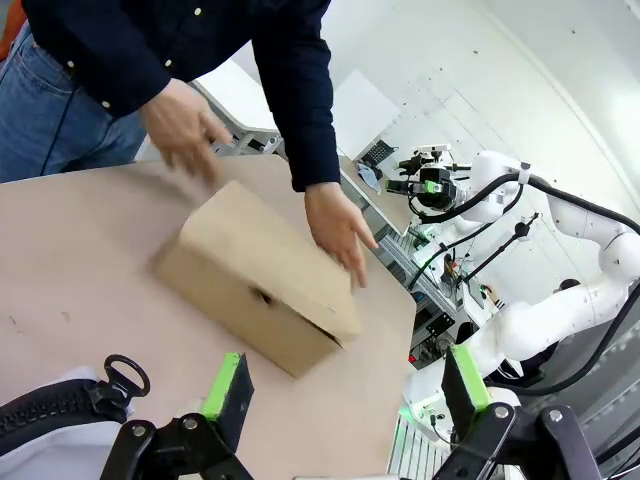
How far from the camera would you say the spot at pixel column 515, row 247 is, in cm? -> Close to 318.4 cm.
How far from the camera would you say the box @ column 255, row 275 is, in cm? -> Close to 41.1 cm.
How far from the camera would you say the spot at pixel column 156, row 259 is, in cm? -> Close to 42.6 cm.
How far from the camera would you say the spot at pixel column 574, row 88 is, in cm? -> Close to 246.5 cm.
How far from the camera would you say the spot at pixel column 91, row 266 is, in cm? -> Close to 34.1 cm.
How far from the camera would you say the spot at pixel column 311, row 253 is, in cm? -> Close to 55.1 cm.
